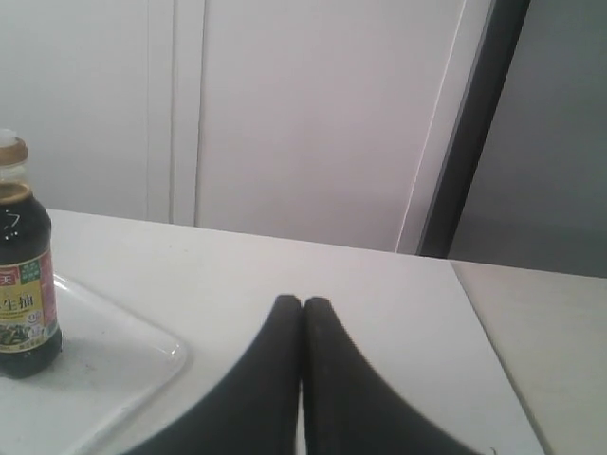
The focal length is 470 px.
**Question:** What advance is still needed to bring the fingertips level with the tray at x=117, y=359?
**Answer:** 302 mm.

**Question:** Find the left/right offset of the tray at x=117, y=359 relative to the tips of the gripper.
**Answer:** That's 187 mm to the left.

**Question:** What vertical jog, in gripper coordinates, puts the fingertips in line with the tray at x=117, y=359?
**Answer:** It's 245 mm down in the gripper's frame.

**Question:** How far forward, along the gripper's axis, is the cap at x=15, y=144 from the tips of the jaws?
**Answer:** I'd say 279 mm.

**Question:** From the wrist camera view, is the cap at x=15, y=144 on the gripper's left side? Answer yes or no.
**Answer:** yes

